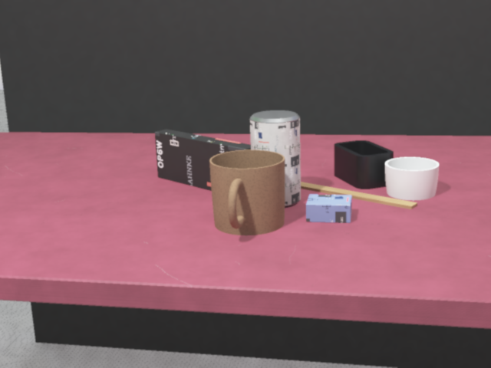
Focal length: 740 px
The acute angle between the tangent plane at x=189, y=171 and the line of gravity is 0°.
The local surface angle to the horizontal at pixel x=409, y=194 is 82°.
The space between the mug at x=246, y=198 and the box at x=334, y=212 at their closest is 1.0 in.
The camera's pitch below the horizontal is 17°.
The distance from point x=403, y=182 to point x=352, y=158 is 3.8 in.
